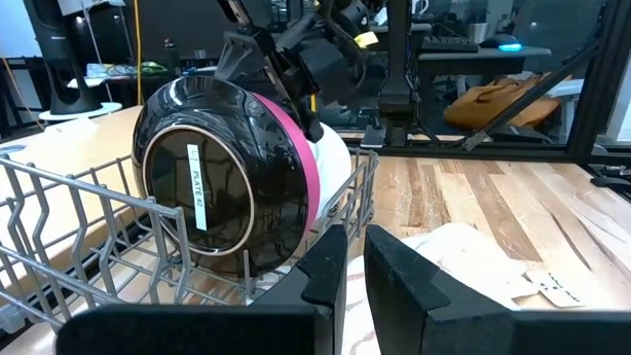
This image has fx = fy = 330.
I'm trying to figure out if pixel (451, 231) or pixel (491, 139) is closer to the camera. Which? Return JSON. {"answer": "pixel (451, 231)"}
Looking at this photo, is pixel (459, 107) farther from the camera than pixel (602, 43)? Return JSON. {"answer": true}
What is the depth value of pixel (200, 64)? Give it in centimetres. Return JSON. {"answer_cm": 297.3}
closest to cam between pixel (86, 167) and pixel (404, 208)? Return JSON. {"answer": "pixel (404, 208)"}
